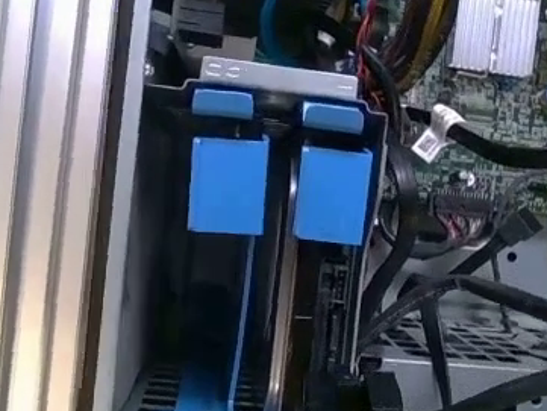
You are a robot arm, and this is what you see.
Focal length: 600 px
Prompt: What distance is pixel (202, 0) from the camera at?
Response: Its depth is about 19 centimetres.

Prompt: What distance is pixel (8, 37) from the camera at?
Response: Its depth is about 31 centimetres.

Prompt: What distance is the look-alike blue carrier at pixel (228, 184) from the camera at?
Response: Its depth is about 17 centimetres.

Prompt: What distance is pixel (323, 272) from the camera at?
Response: Its depth is about 17 centimetres.

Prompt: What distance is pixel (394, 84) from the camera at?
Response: Its depth is about 23 centimetres.

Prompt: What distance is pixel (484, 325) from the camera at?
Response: Its depth is about 32 centimetres.

